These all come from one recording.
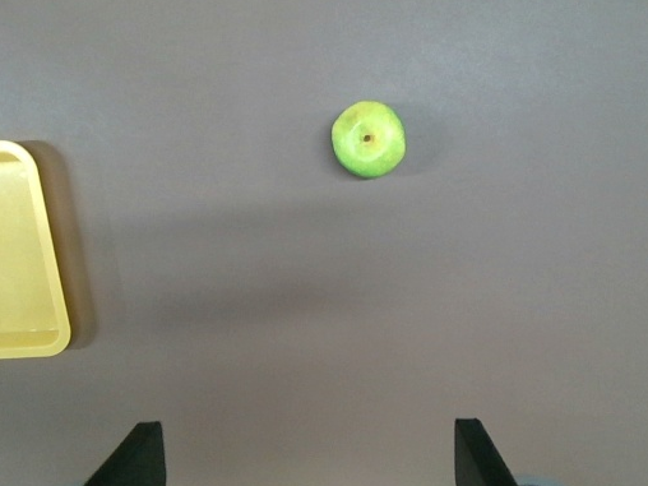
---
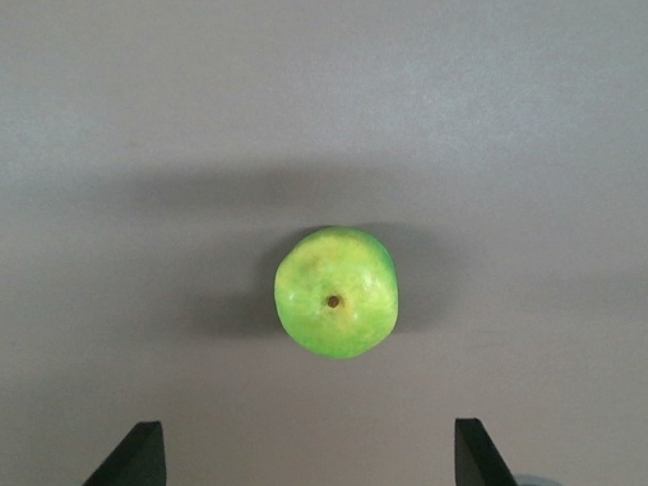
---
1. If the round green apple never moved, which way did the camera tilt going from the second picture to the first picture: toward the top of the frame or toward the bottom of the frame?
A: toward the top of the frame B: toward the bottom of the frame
B: toward the bottom of the frame
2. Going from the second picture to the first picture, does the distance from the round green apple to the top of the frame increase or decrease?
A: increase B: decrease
B: decrease
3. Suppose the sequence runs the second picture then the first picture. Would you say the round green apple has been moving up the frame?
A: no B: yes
B: yes
